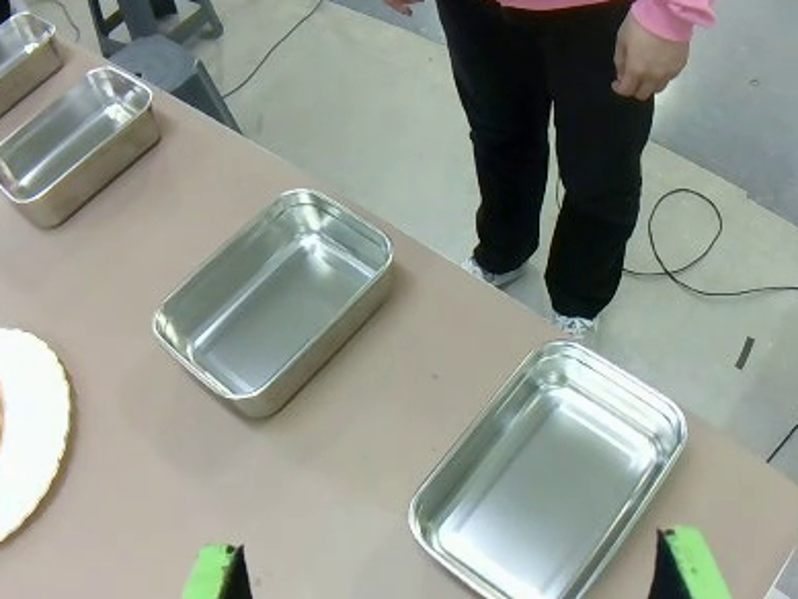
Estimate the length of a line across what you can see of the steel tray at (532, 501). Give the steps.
Physical size: about 13.3 cm
Edge pixels: (479, 421), (625, 537)
Apparent size = sqrt((625 - 479)^2 + (537 - 421)^2) = 186 px
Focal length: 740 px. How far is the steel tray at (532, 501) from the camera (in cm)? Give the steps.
Distance from the camera = focal length * physical size / apparent size = 740 * 13.3 / 186 = 52.9 cm
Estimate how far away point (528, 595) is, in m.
0.502
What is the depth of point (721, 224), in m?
1.748
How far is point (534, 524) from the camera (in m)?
0.529
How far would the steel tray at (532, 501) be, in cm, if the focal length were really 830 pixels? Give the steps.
Distance from the camera = focal length * physical size / apparent size = 830 * 13.3 / 186 = 59.3 cm
